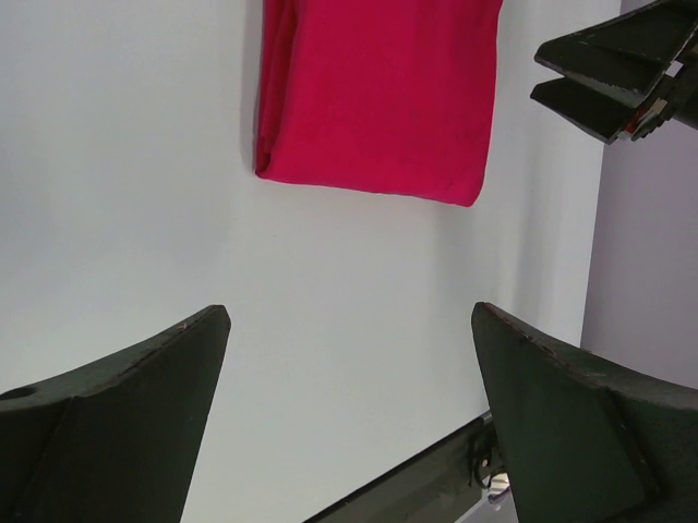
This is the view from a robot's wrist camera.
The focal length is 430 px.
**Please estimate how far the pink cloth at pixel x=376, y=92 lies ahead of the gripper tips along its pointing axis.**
0.206 meters

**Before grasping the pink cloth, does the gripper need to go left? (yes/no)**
no

